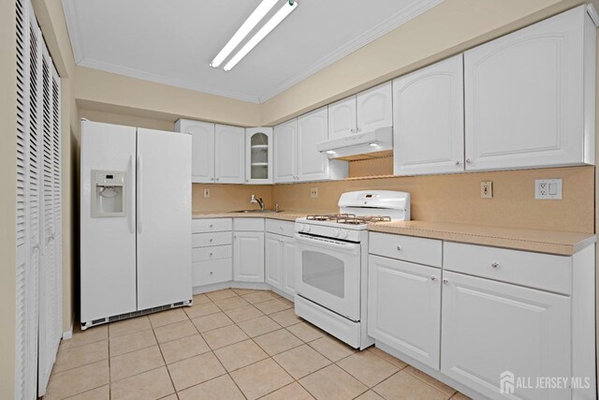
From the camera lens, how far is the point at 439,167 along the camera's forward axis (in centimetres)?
211

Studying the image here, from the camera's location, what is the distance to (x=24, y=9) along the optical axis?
124cm

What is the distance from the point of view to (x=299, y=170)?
11.5 ft

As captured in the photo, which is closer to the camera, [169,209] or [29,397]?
[29,397]

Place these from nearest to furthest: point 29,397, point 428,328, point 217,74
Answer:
point 29,397
point 428,328
point 217,74

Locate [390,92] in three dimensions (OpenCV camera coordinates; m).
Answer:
(0.74, -0.88, 2.42)

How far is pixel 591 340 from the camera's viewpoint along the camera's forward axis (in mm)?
1549

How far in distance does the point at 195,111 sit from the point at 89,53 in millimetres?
1093

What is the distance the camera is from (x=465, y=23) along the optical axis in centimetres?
186

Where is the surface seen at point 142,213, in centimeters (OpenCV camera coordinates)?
(-144, 12, 274)

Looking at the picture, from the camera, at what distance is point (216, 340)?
2340 mm

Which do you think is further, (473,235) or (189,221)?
(189,221)

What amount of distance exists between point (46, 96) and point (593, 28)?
3097 mm

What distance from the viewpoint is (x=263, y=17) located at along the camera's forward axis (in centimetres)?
207

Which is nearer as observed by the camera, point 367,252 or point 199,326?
point 367,252

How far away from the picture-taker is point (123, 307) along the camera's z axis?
267cm

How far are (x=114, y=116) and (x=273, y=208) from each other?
233 cm

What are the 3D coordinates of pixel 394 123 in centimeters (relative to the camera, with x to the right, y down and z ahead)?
(76, -62, 239)

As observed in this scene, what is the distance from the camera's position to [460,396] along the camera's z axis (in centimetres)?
169

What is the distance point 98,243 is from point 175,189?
78 centimetres

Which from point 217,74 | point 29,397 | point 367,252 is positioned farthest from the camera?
point 217,74

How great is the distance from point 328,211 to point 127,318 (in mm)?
2269

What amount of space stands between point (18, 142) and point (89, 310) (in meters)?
1.89
